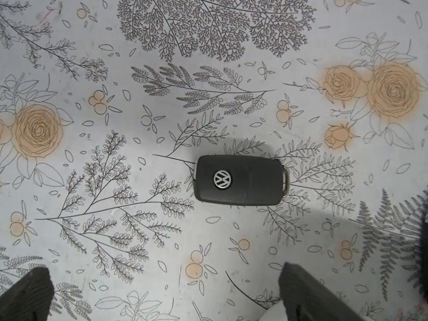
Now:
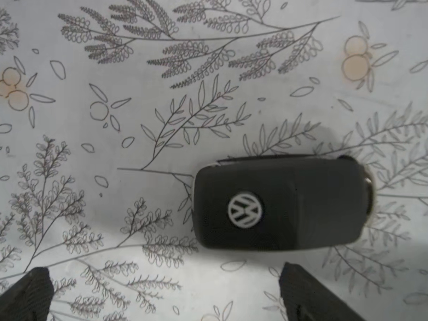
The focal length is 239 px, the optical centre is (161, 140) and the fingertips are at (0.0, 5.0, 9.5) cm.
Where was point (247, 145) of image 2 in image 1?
[225, 149]
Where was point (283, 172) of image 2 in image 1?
[243, 160]
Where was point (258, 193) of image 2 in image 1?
[229, 170]
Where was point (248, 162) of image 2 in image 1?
[226, 155]
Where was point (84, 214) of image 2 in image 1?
[128, 179]
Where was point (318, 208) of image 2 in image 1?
[259, 182]
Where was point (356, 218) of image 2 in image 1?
[278, 189]
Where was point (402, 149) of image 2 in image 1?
[305, 161]
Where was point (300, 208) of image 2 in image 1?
[250, 181]
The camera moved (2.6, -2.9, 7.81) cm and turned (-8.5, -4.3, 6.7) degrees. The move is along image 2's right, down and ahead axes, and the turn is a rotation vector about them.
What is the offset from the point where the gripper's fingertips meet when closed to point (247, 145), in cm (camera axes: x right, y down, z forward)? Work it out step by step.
In image 1: (225, 149)
Lens distortion: small
With the camera's turn undone = (225, 149) rotated by (8.5, 4.3, -6.7) degrees = (244, 104)
Disparity in y = 104 − 145 = -41 px
Pixels from centre = 104 − 140 = -36 px
Depth = (focal length × move down − pixels from centre × move ahead) / disparity = (239 × (-2.9) − (-36) × 7.81) / (-41) = (-693.1 − (-281.16)) / (-41) = -411.94 / (-41) = 10.0 cm
Right of the camera = (x − centre x) × depth / focal length = (247 − 161) × 10.0 / 239 = 3.6 cm
Down from the camera = (y − centre y) × depth / focal length = (145 − 140) × 10.0 / 239 = 0.2 cm
Offset = (right, down, depth) − fingertips = (3.6, 0.2, 10.0) − (0.0, 5.0, 9.5) = (3.6, -4.8, 0.5) cm
Is that point where the fingertips would close? no
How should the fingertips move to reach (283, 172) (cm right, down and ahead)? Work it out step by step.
In image 1: (243, 160)
Lens distortion: small
With the camera's turn undone = (243, 160) rotated by (8.5, 4.3, -6.7) degrees = (264, 114)
Disparity in y = 114 − 172 = -58 px
Pixels from centre = 114 − 140 = -26 px
Depth = (focal length × move down − pixels from centre × move ahead) / disparity = (239 × (-2.9) − (-26) × 7.81) / (-58) = (-693.1 − (-203.06)) / (-58) = -490.04 / (-58) = 8.4 cm
Right of the camera = (x − centre x) × depth / focal length = (283 − 161) × 8.4 / 239 = 4.3 cm
Down from the camera = (y − centre y) × depth / focal length = (172 − 140) × 8.4 / 239 = 1.1 cm
Offset = (right, down, depth) − fingertips = (4.3, 1.1, 8.4) − (0.0, 5.0, 9.5) = (4.3, -3.9, -1.1) cm
Is that point where the fingertips would close? no
